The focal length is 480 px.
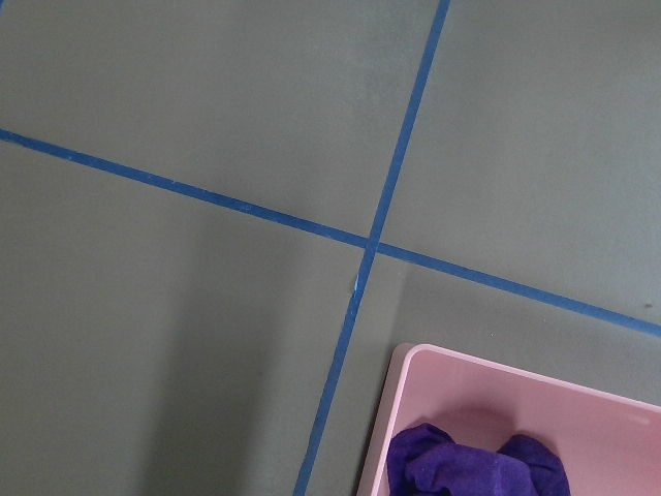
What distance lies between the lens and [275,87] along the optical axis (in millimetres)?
446

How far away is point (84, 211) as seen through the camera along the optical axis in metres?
0.431

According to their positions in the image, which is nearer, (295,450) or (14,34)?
(295,450)

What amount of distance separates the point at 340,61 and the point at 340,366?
11.10 inches

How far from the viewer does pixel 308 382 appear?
422mm

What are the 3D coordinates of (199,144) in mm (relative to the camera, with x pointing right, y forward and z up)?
(-121, 439, 94)

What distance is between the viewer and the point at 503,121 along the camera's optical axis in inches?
17.65

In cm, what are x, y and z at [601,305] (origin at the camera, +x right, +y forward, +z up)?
(24.6, 43.5, -5.4)

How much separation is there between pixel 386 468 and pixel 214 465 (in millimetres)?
149

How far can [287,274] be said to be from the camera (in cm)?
43.0

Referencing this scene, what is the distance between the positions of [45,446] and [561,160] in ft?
1.726

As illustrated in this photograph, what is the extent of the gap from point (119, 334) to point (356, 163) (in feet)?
0.856

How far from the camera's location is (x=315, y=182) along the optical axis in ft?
1.439

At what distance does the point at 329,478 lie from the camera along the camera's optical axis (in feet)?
1.363

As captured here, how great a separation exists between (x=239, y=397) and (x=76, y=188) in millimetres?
238

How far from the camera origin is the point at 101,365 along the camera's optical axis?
1.365 feet

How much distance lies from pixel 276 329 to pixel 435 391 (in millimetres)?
151

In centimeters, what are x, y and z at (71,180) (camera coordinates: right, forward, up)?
(-23.6, 43.3, 6.0)

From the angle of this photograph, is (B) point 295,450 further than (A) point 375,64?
No

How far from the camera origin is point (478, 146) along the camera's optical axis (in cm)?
44.5
